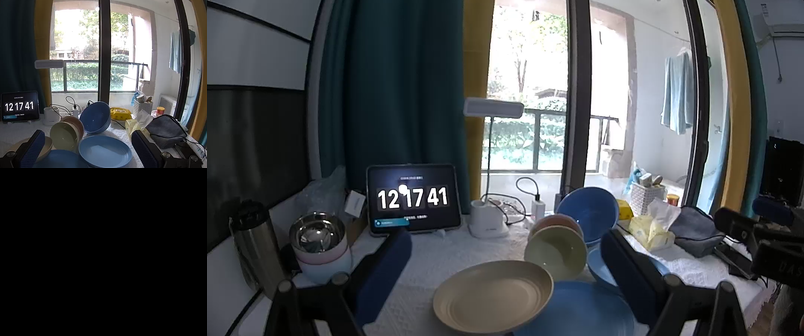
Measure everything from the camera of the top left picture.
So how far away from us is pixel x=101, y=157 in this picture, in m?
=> 0.351 m
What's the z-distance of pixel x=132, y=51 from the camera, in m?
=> 2.269 m
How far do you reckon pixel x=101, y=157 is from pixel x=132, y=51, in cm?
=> 222.4 cm
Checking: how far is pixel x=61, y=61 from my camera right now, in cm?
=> 55.6 cm
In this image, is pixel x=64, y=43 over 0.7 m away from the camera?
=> Yes
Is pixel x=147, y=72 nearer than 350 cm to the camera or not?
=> Yes
